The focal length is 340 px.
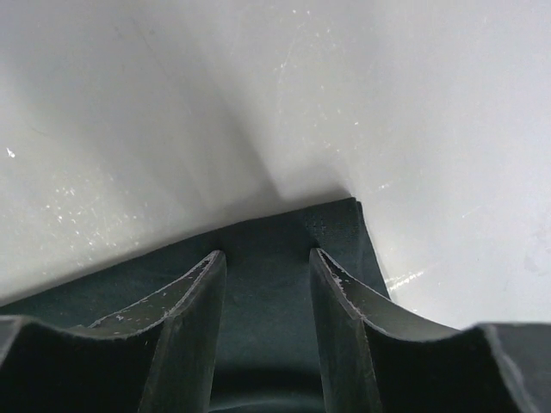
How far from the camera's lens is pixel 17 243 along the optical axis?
0.134 meters

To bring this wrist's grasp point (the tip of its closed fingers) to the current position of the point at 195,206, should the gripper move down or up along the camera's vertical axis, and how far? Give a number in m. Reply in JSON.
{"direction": "up", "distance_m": 0.022}

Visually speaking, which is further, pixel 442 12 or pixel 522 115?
pixel 522 115

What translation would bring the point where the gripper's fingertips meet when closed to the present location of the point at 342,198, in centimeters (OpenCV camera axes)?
(3.3, -2.5, 0.1)

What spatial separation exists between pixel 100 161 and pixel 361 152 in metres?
0.103

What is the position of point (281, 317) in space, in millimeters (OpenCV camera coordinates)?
(3, 55, 173)

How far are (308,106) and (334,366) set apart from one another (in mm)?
91

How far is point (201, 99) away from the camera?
4.80 inches

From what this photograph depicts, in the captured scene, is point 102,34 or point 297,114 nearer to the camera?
point 102,34

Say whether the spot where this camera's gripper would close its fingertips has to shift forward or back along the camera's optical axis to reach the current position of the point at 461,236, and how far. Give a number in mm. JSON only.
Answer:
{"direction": "forward", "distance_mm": 23}

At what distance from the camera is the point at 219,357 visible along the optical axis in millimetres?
177

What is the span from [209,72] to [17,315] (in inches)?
5.33

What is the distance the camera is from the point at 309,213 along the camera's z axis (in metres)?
0.150

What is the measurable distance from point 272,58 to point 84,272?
0.118 metres

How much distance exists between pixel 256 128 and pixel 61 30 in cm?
7.0

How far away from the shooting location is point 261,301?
6.58 inches

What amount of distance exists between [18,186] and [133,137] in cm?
4.7

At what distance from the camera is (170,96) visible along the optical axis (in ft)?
0.393

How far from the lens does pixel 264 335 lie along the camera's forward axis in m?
0.177

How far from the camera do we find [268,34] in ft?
0.381

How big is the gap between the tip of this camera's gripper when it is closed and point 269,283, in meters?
0.021

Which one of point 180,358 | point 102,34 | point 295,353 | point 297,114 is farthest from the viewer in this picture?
point 295,353

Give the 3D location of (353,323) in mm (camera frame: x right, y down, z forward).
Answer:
(17, 25, 74)

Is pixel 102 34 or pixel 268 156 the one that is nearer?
pixel 102 34

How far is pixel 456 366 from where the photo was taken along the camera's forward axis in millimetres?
39

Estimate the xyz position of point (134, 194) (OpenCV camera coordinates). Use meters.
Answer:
(-0.056, -0.006, 0.134)

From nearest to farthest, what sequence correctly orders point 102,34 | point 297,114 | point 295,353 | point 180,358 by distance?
1. point 180,358
2. point 102,34
3. point 297,114
4. point 295,353
